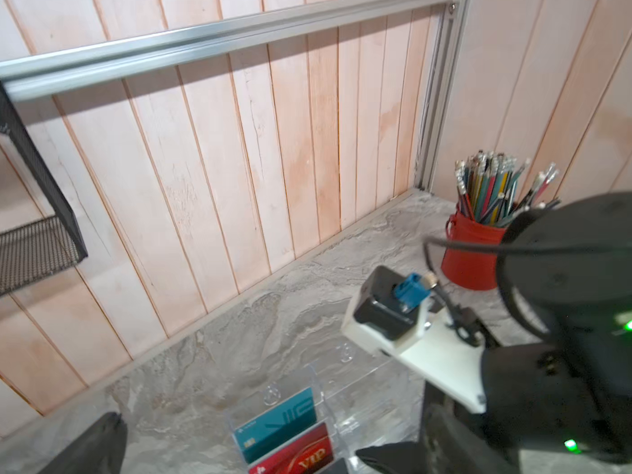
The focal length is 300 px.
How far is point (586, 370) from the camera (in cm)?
13.6
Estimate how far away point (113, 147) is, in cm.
37.8
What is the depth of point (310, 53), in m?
0.483
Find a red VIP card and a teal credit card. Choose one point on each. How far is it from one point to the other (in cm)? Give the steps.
Red VIP card: pixel (282, 469), depth ~ 29.6 cm
Teal credit card: pixel (288, 418), depth ~ 30.7 cm
Difference in the image plane ~ 4.1 cm
Depth difference = 30.7 - 29.6 = 1.1 cm
Straight-line distance = sqrt(difference in the image plane**2 + depth difference**2) = sqrt(4.1**2 + 1.1**2) = 4.2 cm
